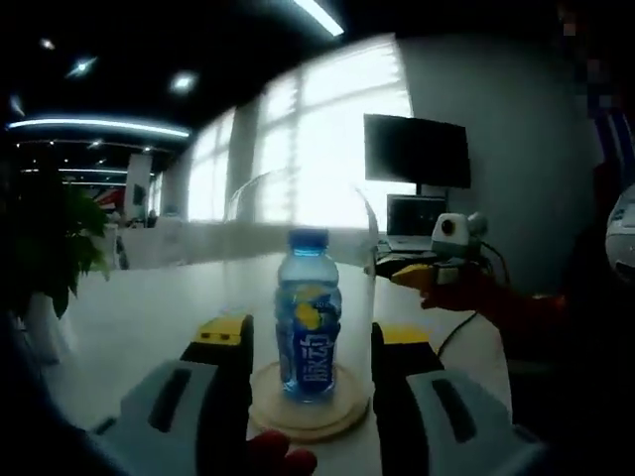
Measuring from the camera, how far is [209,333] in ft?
0.261

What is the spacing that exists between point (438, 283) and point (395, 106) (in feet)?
5.384

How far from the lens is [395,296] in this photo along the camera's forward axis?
2.091ft

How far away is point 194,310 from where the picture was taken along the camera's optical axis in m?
0.443

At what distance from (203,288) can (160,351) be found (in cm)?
39.5

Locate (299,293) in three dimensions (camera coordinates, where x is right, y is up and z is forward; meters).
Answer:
(-0.021, -0.055, 0.183)

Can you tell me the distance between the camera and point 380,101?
1.464m

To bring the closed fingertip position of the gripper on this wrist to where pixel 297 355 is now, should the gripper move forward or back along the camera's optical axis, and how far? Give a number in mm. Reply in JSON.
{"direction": "forward", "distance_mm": 61}

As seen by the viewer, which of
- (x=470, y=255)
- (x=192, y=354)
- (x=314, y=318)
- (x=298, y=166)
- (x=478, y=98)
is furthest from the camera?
(x=298, y=166)

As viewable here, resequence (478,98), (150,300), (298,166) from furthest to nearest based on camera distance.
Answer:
(298,166), (478,98), (150,300)

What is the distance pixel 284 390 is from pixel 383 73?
2081 mm

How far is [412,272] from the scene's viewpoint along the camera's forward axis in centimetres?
21.9

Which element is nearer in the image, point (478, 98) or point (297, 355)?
point (297, 355)

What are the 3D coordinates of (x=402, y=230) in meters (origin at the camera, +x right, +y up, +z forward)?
(0.443, 0.007, 1.109)

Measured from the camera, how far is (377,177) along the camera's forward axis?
3.503ft

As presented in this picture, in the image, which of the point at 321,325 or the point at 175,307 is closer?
the point at 321,325

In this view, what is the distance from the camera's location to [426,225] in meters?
1.083

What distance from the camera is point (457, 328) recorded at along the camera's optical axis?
1.239ft

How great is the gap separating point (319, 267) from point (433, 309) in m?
0.478

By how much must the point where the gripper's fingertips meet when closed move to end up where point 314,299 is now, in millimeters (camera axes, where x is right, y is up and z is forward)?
(-5, -11, 58)

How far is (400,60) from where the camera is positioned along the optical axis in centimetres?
128.2

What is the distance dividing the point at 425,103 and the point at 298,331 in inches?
66.22

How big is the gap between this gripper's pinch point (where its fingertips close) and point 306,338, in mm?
79

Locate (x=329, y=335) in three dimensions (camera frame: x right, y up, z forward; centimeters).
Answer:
(0.7, -10.1, 18.8)

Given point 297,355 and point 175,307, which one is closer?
point 297,355

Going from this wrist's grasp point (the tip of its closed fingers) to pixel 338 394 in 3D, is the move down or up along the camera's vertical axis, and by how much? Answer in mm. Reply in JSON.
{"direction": "down", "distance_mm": 162}

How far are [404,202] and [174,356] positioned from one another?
46.17 inches
